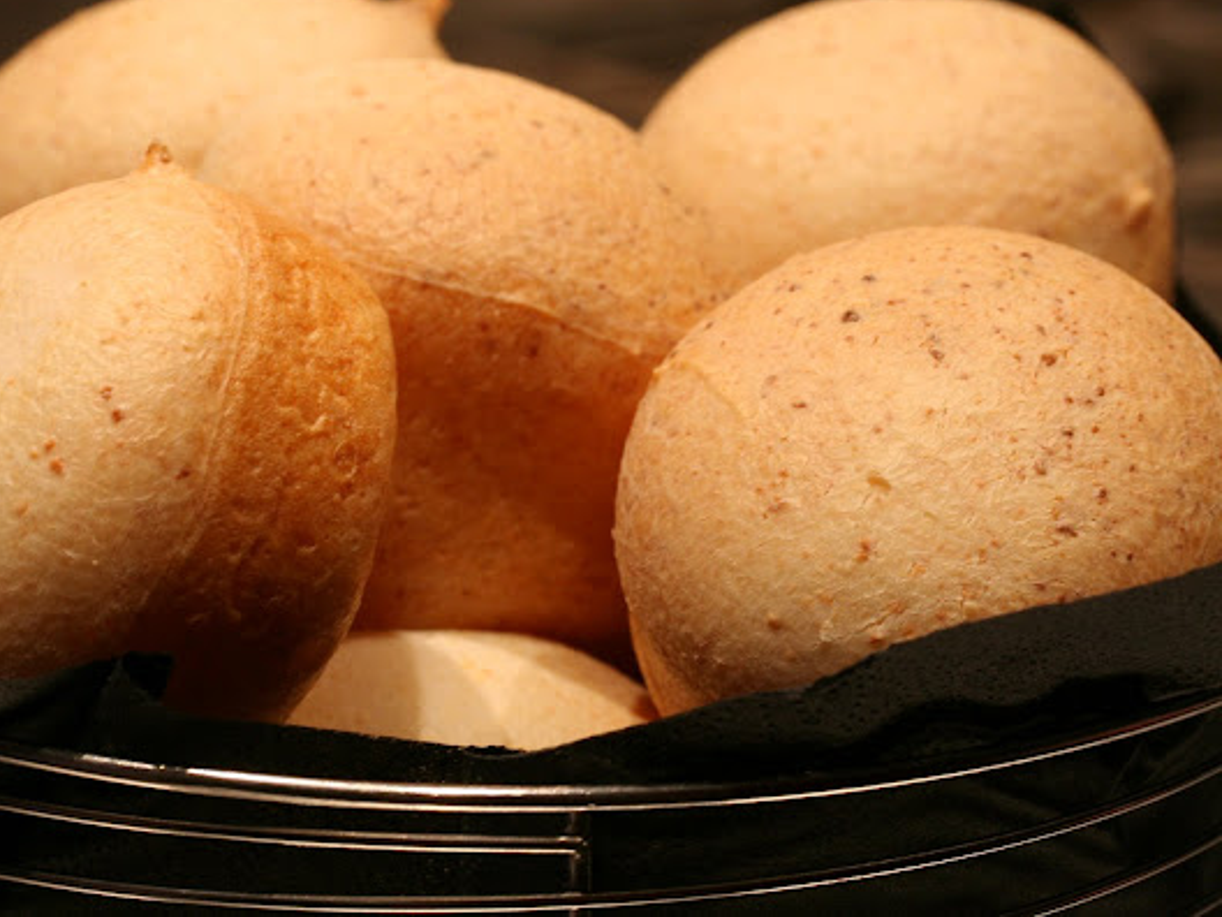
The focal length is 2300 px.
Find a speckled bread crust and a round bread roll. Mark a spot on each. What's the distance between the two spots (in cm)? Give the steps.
Speckled bread crust: pixel (489, 320), depth ≈ 24.2 cm
Round bread roll: pixel (119, 443), depth ≈ 20.4 cm
Gap across the image ≈ 3.5 cm
Depth gap = 24.2 - 20.4 = 3.8 cm
Total distance = √(gap across the image² + depth gap²) = √(3.5² + 3.8²) = 5.2 cm
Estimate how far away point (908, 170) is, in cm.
27.1
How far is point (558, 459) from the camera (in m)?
0.25
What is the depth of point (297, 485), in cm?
21.1
